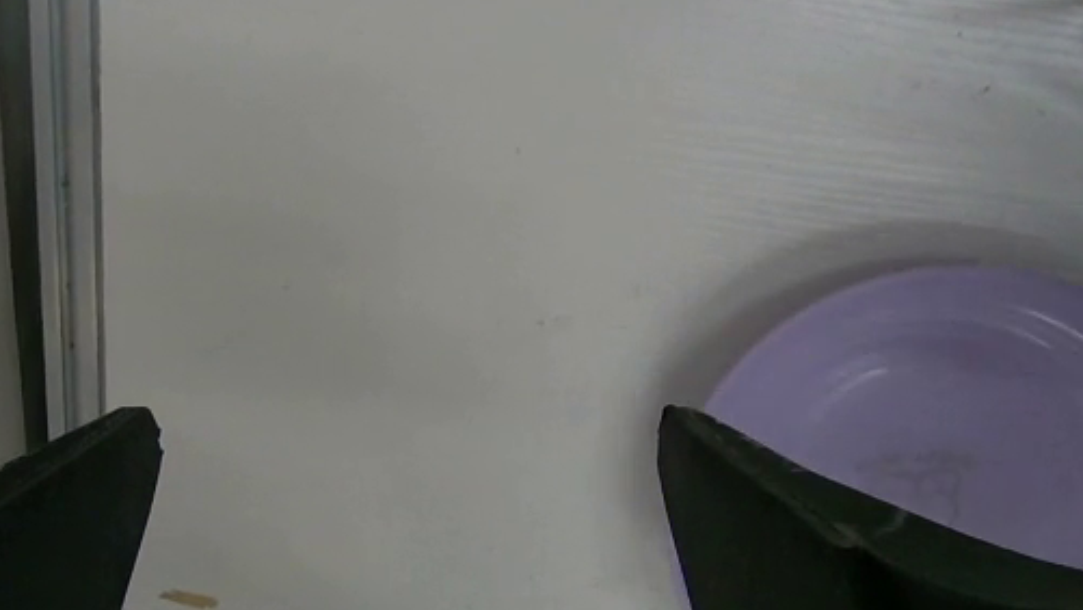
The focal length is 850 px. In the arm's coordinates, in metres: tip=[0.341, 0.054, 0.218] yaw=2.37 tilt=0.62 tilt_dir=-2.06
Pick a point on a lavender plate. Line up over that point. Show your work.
Lavender plate: at (950, 390)
Where the gripper would land: (515, 226)
Offset right in the picture ≈ 0.171 m
Offset up in the picture ≈ -0.058 m
Picture right, in the arm's axes = (cos(yaw), sin(yaw)) = (cos(2.37), sin(2.37)) = (-0.717, 0.697)
Picture up, in the arm's axes = (-sin(yaw), cos(yaw)) = (-0.697, -0.717)
Move = offset right × picture right + offset up × picture up = 0.171 × (-0.717, 0.697) + (-0.058) × (-0.697, -0.717) = (-0.082, 0.161) m
Goal = tip + move = (0.341, 0.054) + (-0.082, 0.161) = (0.259, 0.215) m
Length of the move = √((-0.082)² + 0.161²) = 0.181 m
Lined up to begin with (within 0.02 m)? 0.181 ≥ 0.02, so no
